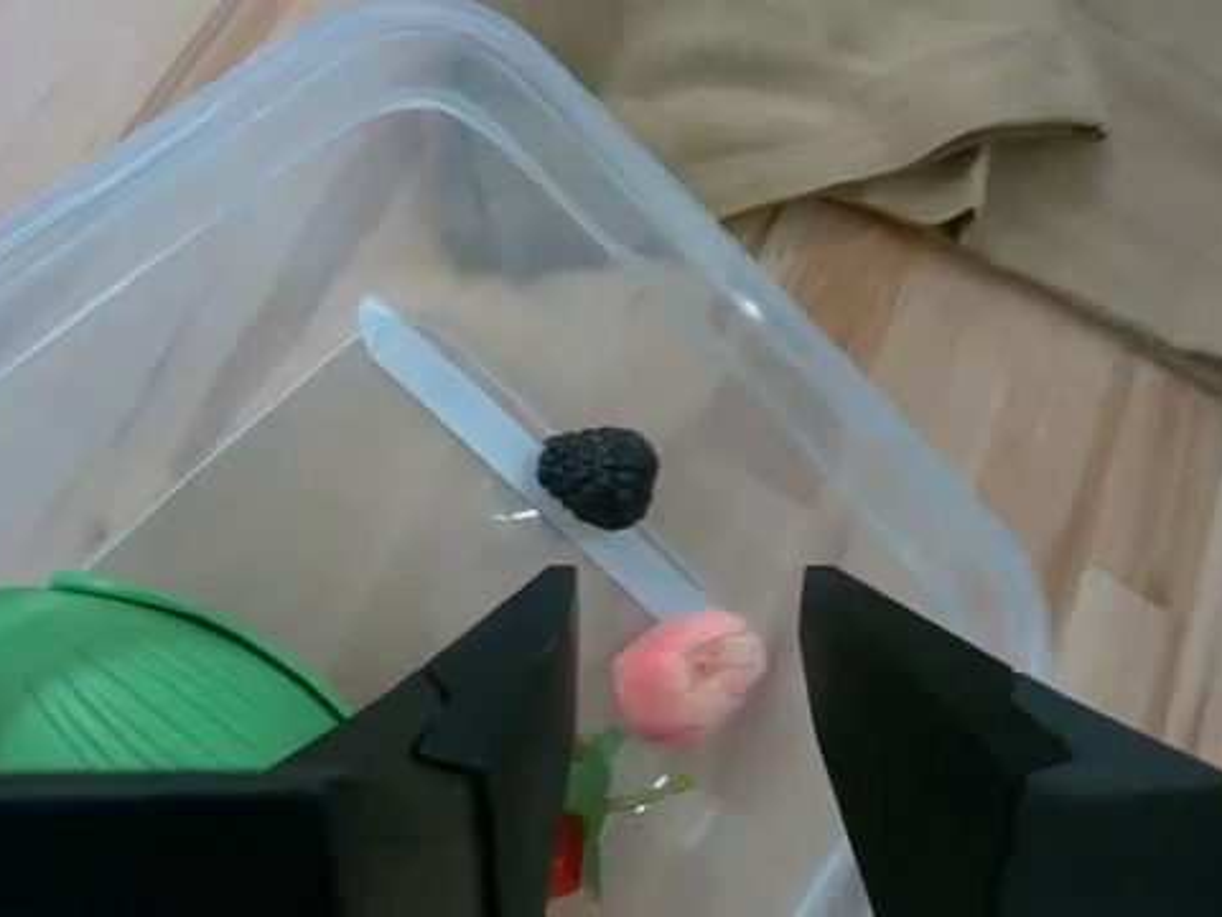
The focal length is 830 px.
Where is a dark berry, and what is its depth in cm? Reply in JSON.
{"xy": [602, 477], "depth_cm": 18.5}
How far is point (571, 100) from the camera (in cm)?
22.2
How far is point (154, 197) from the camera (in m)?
0.184
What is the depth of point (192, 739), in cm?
12.8
